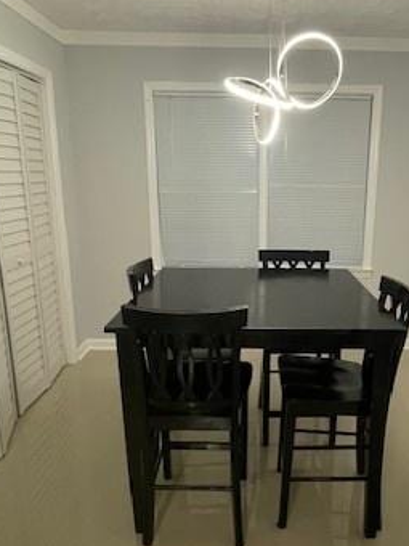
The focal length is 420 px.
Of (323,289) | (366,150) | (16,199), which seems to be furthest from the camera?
(366,150)

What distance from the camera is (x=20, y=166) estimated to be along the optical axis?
2.73 m

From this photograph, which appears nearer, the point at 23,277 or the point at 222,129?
the point at 23,277

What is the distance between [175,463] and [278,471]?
0.55 metres

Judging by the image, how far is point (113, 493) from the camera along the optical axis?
80.3 inches

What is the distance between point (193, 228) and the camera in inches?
138

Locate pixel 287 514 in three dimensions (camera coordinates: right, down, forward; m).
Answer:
(0.38, 1.06, 1.78)

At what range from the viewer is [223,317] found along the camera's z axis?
56.2 inches

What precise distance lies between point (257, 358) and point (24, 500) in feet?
6.28

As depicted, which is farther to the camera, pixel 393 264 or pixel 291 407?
pixel 393 264

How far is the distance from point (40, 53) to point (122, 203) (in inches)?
43.6

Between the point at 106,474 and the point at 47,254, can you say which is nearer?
the point at 106,474

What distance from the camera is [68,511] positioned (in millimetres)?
1959

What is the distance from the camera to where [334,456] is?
217cm

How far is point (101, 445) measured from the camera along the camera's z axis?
242 centimetres

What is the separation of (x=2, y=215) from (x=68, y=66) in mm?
1454

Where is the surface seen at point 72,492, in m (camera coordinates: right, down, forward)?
(-0.60, 1.04, 2.08)

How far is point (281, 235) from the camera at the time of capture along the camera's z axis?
344cm

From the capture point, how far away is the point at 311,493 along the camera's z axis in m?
1.93

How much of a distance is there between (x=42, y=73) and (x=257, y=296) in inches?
82.8

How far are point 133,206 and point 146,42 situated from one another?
1.19 m

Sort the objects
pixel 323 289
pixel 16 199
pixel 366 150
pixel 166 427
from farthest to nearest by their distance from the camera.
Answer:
pixel 366 150, pixel 16 199, pixel 323 289, pixel 166 427

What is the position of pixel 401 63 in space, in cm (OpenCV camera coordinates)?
(151, -158, 303)
